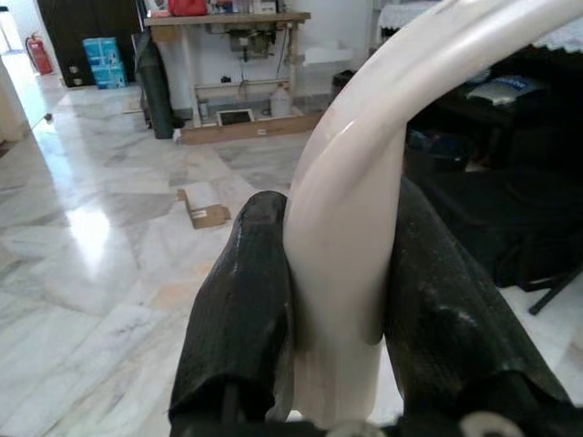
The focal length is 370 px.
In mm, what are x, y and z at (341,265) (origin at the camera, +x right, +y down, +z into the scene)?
(8, 9, 62)

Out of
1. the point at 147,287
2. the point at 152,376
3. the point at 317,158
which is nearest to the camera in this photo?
the point at 317,158

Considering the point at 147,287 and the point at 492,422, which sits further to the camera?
the point at 147,287

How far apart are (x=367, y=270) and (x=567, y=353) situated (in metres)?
1.119

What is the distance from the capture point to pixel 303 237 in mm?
61

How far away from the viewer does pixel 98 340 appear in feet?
3.268

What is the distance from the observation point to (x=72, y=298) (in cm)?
113.9

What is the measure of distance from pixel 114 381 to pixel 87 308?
11.78 inches

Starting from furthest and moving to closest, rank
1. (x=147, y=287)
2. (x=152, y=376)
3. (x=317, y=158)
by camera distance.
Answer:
(x=147, y=287) → (x=152, y=376) → (x=317, y=158)

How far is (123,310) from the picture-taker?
108.7cm

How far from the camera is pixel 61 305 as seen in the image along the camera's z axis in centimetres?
111.4

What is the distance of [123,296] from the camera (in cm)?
113.9

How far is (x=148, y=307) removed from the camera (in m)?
1.094

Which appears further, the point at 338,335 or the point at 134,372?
the point at 134,372

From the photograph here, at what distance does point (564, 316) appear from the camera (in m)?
1.006

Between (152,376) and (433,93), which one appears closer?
(433,93)

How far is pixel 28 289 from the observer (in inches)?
46.56

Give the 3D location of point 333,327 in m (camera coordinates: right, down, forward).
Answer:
(0.008, 0.022, 0.070)

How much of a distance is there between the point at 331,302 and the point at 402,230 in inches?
0.74

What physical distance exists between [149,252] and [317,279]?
1.371 meters

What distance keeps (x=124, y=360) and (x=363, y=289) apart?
104.9cm

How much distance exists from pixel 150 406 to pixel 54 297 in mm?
552

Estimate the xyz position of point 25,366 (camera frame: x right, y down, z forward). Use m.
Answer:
(-0.679, 0.395, 0.935)
